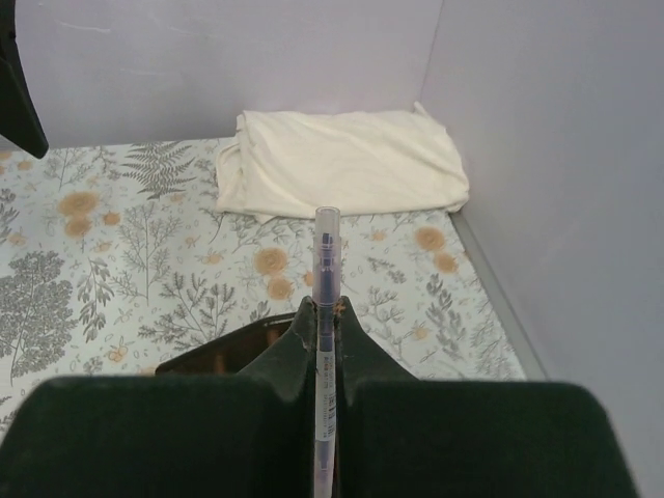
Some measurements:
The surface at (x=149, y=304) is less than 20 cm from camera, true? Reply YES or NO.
NO

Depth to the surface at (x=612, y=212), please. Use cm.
34.4

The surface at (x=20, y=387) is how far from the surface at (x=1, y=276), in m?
0.143

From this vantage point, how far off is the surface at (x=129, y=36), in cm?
52.8

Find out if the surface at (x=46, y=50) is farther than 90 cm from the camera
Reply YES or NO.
NO

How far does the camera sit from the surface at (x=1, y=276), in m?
0.444

